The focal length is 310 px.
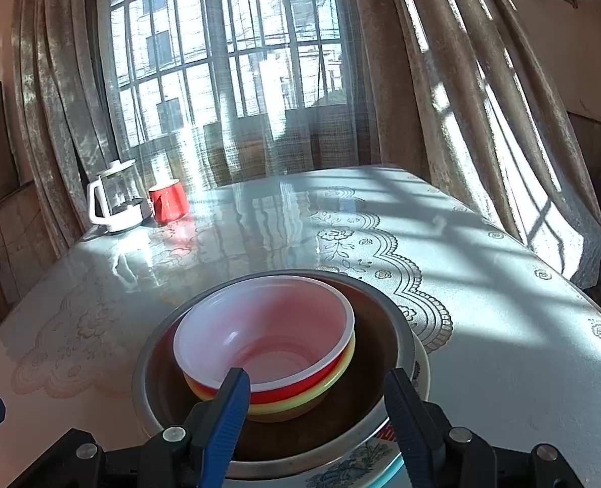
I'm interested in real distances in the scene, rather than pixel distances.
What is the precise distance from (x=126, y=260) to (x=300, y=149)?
2.616ft

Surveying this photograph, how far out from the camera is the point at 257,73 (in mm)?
1051

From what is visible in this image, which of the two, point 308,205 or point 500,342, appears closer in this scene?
point 500,342

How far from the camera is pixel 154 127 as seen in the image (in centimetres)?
112.3

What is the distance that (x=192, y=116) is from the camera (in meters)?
1.138

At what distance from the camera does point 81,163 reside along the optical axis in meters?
0.957

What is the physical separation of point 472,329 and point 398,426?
22.1 cm

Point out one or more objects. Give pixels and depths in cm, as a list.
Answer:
- red bowl (272,337): 23.4 cm

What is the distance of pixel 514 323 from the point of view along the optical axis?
252 mm

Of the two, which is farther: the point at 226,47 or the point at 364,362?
the point at 226,47

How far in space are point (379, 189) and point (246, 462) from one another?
63.8 cm

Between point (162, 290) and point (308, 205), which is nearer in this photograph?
point (162, 290)

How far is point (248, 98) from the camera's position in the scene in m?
1.092

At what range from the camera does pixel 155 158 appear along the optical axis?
1.099 meters

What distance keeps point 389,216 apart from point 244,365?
15.53 inches

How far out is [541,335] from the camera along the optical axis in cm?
22.8

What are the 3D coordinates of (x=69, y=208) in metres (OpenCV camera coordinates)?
(-1.002, -0.198, 1.074)

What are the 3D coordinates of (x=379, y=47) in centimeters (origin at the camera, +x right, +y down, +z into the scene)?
(24.6, -66.8, 86.8)
